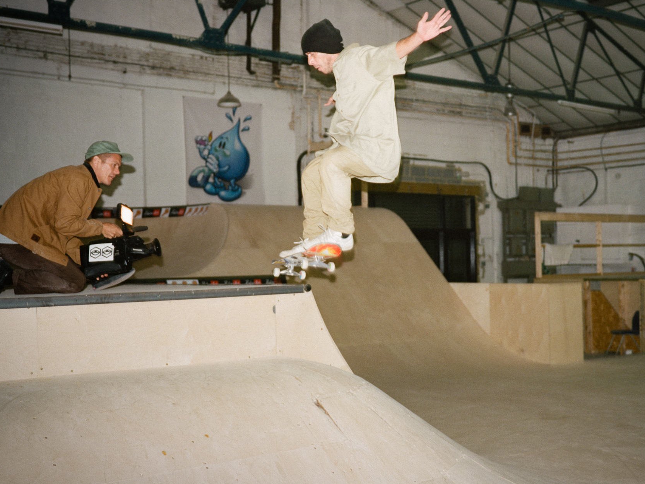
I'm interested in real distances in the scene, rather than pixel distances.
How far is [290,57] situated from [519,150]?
802 cm

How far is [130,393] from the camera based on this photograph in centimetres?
305

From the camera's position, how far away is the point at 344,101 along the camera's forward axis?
349cm

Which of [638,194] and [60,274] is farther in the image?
[638,194]

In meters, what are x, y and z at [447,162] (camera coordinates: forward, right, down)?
(14.25, 3.09, -1.97)

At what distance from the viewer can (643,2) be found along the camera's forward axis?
10188 mm

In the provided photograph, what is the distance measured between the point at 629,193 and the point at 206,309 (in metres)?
13.7

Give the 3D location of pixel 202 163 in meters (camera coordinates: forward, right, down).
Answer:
(11.12, -2.28, -1.48)

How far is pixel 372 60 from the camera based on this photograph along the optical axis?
11.1ft

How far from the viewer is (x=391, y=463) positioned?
118 inches

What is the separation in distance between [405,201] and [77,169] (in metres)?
10.4

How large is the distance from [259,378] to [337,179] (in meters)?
1.30

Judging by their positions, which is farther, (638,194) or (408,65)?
(638,194)

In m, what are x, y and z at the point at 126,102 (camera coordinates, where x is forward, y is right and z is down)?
(10.58, -3.50, -2.50)

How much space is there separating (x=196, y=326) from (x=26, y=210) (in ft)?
4.97

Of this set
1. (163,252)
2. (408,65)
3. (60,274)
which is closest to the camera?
(60,274)

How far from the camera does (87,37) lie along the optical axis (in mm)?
10300

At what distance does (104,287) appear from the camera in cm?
446

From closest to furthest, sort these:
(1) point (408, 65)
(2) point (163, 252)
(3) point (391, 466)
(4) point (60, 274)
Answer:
(3) point (391, 466), (4) point (60, 274), (2) point (163, 252), (1) point (408, 65)

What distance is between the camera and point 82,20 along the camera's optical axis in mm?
8006

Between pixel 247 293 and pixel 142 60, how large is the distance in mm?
8347

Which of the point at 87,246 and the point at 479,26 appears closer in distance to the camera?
the point at 87,246

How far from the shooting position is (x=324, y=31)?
348 centimetres
